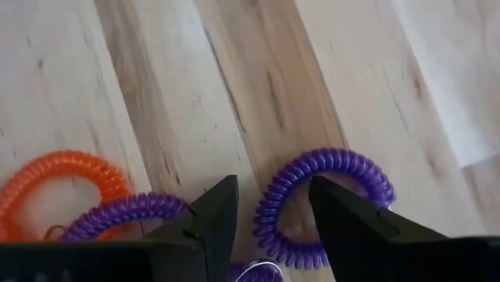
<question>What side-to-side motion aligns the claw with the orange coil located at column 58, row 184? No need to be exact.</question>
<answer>90 mm left.</answer>
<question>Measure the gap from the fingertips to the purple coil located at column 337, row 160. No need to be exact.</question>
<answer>Approx. 27 mm.</answer>
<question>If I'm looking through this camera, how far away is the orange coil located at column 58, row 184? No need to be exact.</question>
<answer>Approx. 102 mm.</answer>
